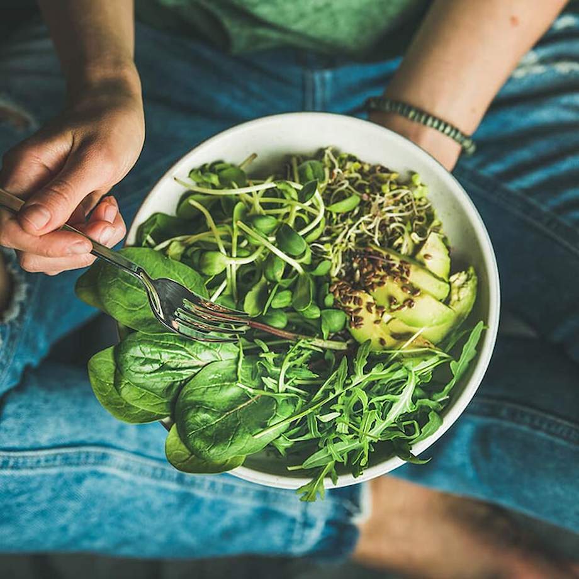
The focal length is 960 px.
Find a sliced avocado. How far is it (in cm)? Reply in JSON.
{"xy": [371, 323], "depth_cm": 49.6}
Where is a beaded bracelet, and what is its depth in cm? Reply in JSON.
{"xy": [421, 119], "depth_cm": 56.6}
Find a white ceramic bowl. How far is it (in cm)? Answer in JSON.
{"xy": [371, 150], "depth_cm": 52.5}
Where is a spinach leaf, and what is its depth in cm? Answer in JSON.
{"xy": [131, 290], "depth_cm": 49.1}
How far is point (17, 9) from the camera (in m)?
0.749
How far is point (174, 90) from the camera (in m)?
0.652
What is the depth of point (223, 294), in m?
0.508
